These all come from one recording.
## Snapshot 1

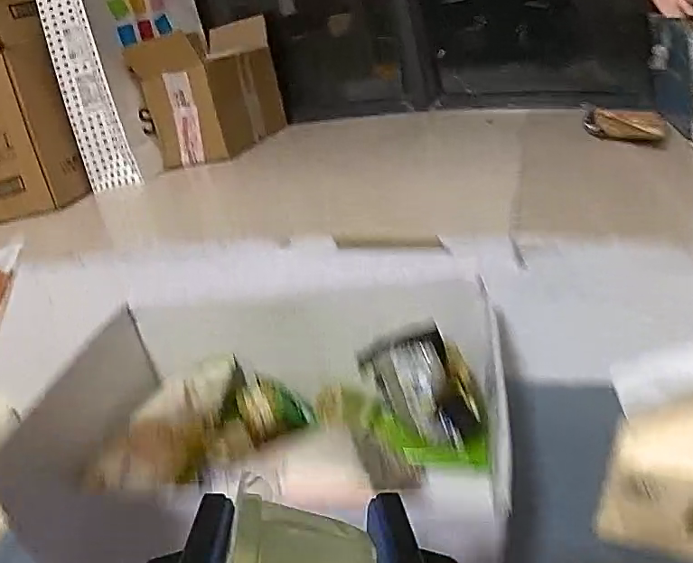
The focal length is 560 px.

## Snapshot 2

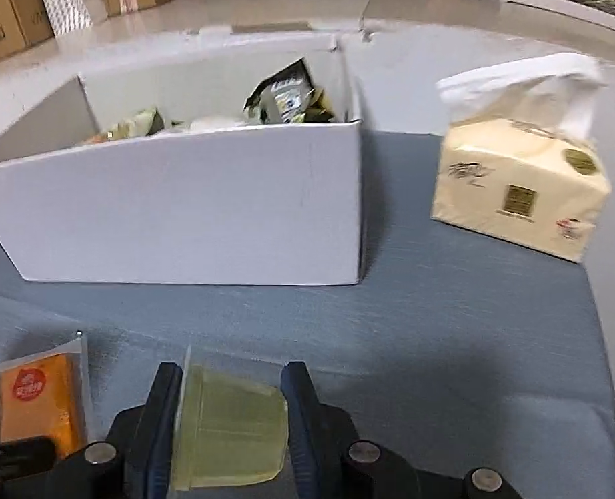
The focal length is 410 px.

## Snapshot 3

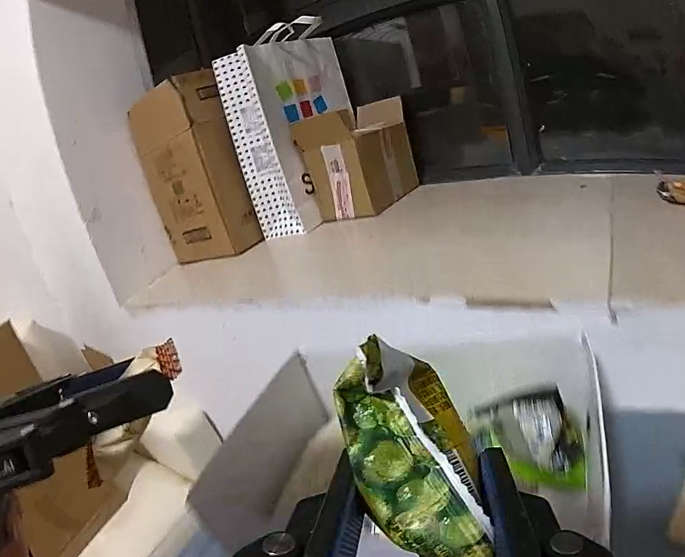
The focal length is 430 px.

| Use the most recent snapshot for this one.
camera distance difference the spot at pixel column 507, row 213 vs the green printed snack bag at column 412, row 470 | 20.8 inches |
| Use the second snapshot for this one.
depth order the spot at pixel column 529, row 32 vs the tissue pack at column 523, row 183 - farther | the spot at pixel column 529, row 32 |
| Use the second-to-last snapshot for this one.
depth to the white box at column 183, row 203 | 9.3 inches |
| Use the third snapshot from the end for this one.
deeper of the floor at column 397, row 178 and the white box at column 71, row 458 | the floor |
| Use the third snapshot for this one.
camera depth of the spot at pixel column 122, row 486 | 33.2 inches |
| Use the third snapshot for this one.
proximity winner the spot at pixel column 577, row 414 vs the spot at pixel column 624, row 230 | the spot at pixel column 577, row 414 |
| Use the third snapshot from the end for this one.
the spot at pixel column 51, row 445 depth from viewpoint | 12.6 inches |
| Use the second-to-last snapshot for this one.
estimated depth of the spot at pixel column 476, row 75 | 10.0 inches |
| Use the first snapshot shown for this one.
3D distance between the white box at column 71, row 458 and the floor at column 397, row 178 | 15.8 inches |
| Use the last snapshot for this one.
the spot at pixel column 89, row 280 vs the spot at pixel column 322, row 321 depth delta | 15.0 inches |
